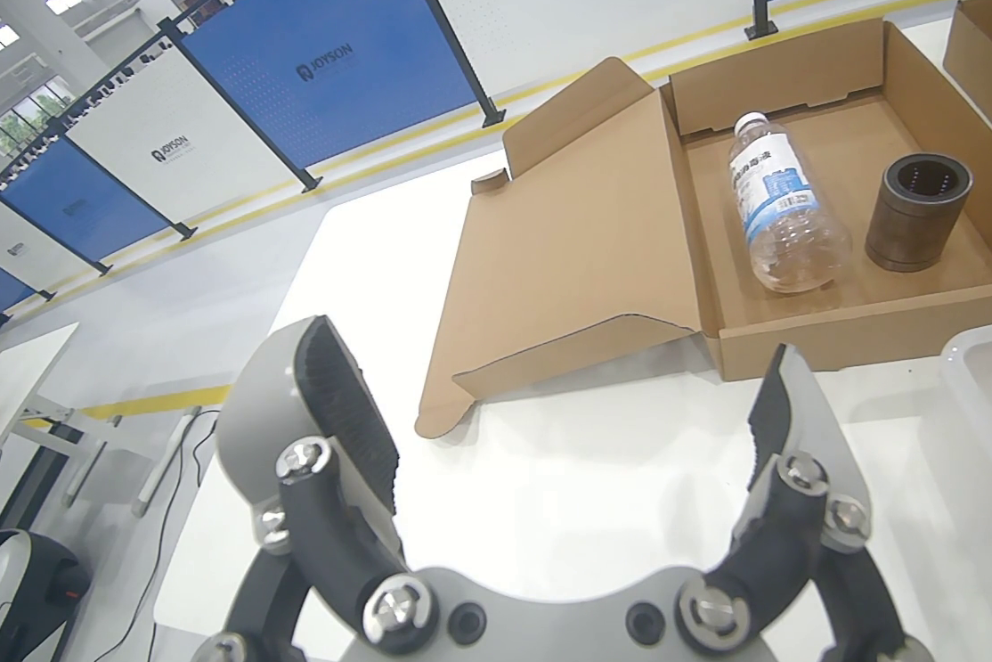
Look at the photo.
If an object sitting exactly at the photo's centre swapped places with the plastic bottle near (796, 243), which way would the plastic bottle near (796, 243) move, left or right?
Left

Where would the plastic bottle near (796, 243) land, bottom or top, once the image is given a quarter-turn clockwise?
Bottom

